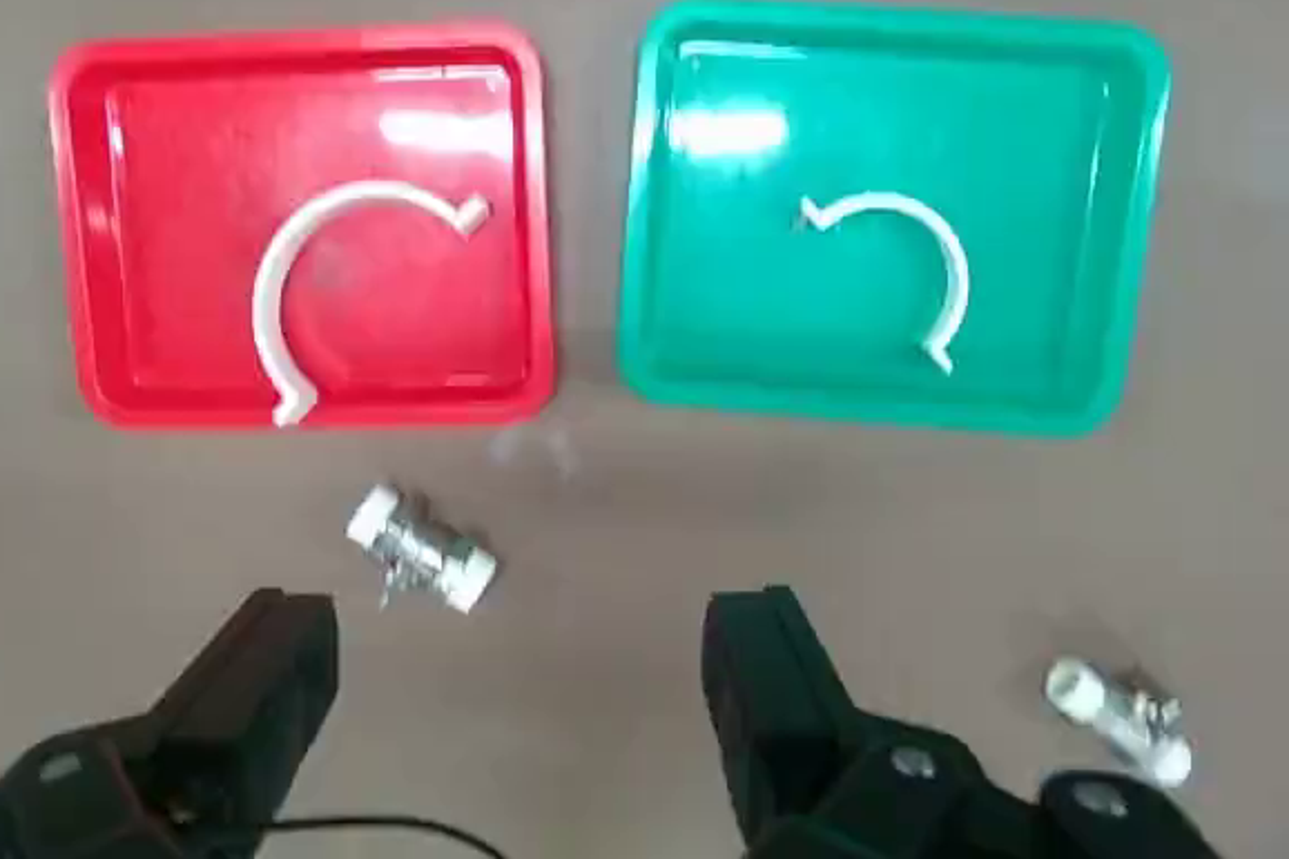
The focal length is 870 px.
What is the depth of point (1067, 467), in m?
0.595
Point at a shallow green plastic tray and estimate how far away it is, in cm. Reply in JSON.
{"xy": [1013, 123], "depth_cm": 56.5}
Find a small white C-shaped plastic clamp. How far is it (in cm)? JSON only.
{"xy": [464, 217], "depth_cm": 58.5}
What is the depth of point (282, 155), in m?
0.595
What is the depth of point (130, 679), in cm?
65.4
